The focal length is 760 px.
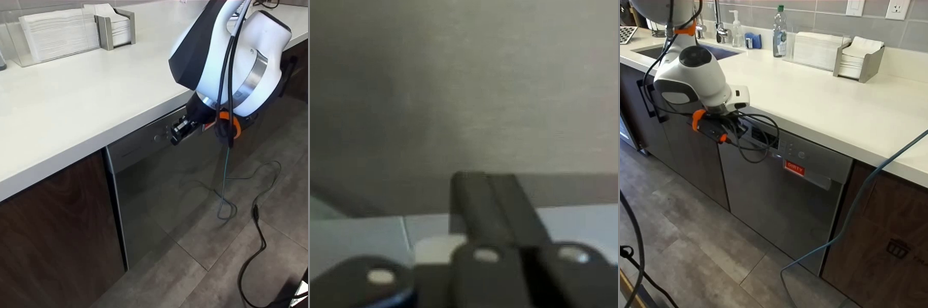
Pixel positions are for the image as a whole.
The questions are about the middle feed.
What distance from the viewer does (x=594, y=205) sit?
0.228 m

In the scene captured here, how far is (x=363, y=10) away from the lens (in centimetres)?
27.9

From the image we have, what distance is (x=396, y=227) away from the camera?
0.194m

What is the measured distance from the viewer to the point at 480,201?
0.500ft

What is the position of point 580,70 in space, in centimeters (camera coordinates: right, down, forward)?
(4.0, -2.9, 27.1)

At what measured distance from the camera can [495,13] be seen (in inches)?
11.36

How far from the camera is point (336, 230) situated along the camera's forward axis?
189mm

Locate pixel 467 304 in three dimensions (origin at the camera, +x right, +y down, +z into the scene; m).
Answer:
(0.000, 0.021, 0.109)

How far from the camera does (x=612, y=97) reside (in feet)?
0.861

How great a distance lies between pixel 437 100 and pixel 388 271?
0.134 meters

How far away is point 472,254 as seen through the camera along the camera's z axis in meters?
0.130

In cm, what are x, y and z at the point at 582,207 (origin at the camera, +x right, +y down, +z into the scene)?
(3.1, 1.4, 21.4)

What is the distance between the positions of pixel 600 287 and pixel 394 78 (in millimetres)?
147

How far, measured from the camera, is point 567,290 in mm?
121

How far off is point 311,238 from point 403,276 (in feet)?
0.232
